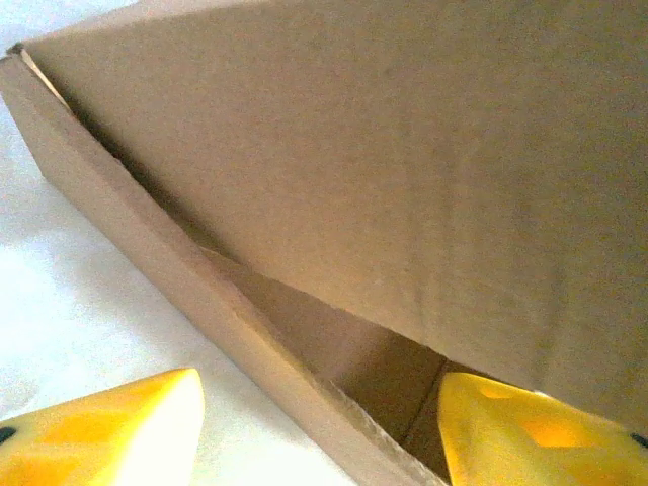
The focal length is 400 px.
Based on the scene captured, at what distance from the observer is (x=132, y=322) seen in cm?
12.0

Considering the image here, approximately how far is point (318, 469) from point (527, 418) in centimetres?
8.1

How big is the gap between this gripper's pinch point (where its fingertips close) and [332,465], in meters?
0.054

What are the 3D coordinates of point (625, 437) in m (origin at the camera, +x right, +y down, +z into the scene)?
(0.049, 0.030, 0.062)

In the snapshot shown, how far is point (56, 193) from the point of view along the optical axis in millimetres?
122

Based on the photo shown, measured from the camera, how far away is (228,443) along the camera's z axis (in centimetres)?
12.0

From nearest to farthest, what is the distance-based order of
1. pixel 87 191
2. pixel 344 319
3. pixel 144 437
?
pixel 144 437 < pixel 87 191 < pixel 344 319

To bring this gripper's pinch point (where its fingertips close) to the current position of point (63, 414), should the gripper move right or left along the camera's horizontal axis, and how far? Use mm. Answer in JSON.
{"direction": "left", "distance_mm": 46}

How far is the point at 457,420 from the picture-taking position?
8.3 centimetres

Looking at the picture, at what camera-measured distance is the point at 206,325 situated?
0.382 feet

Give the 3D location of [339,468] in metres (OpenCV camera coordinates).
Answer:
(0.007, 0.074, 0.132)

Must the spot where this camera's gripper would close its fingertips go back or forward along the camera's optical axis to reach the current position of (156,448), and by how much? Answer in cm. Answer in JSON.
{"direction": "back", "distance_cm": 2.4}

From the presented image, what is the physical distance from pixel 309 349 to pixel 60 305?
3.04 inches

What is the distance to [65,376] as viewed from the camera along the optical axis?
0.354 feet

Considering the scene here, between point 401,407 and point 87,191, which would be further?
point 401,407

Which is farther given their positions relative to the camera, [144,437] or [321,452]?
[321,452]

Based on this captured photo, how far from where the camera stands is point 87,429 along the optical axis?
0.072 metres

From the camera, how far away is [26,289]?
11.1cm

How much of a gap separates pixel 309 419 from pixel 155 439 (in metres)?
0.053

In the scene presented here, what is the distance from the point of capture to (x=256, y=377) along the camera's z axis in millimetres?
120

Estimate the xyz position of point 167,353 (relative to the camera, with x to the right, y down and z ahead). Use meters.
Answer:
(-0.046, 0.033, 0.121)

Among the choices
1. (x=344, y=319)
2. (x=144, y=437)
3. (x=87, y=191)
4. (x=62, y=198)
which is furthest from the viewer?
(x=344, y=319)

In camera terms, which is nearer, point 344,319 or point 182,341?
point 182,341

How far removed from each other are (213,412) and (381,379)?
0.057m

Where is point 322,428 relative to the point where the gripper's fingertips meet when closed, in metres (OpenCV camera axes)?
(0.001, 0.016, 0.016)

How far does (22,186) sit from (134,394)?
8.2 cm

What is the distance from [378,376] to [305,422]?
1.29 inches
